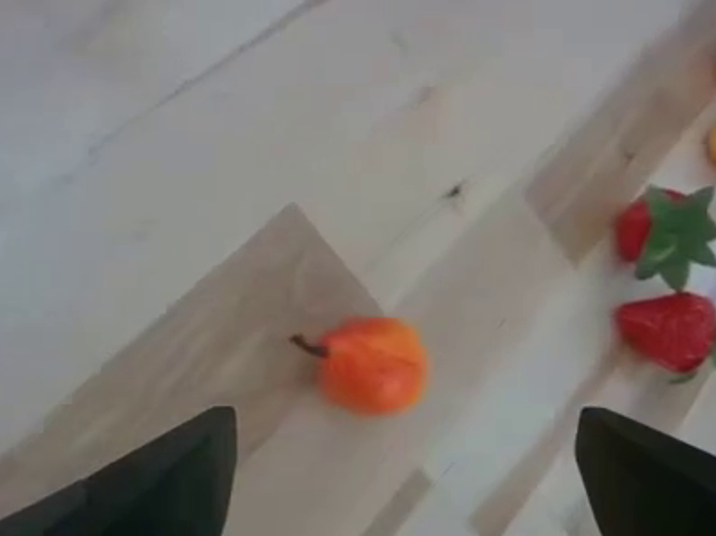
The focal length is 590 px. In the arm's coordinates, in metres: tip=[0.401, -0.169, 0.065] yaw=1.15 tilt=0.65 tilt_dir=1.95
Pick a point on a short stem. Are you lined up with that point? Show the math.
Short stem: at (307, 347)
Where the gripper would land if it went straight down: (285, 417)
Gap right in the image ≈ 0.001 m
Gap up in the image ≈ 0.020 m
Image right, in the arm's axes = (cos(yaw), sin(yaw)) = (cos(1.15), sin(1.15)) = (0.408, 0.913)
Image up, in the arm's axes = (-sin(yaw), cos(yaw)) = (-0.913, 0.408)
Move = gap right × image right + gap up × image up = 0.001 × (0.408, 0.913) + 0.020 × (-0.913, 0.408) = (-0.018, 0.009) m
New position = tip + move = (0.401, -0.169) + (-0.018, 0.009) = (0.383, -0.160) m
Length of the move = √((-0.018)² + 0.009²) = 0.02012 m
Lined up (within 0.02 m)? 0.02012 ≥ 0.02, so no
